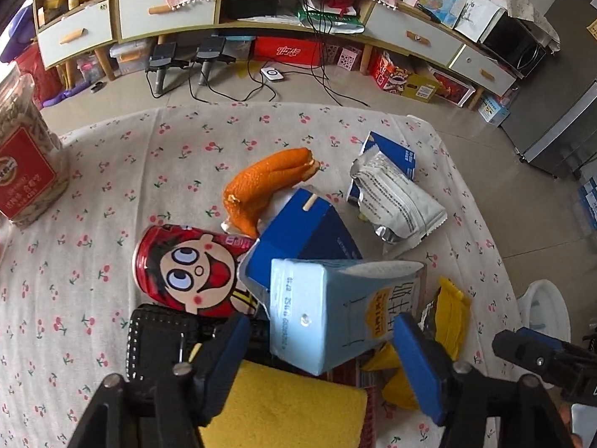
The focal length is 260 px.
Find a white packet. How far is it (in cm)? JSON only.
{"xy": [393, 202], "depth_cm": 20.9}
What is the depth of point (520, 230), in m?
0.871
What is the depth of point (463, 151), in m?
0.946
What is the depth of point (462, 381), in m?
0.065
